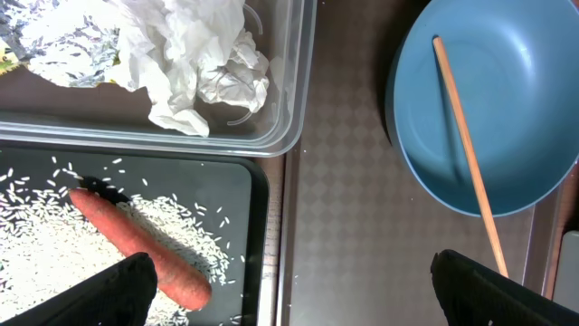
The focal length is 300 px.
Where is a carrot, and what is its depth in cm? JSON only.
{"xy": [184, 284], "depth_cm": 22.5}
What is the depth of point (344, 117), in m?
0.26
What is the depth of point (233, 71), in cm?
19.2
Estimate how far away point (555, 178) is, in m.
0.26
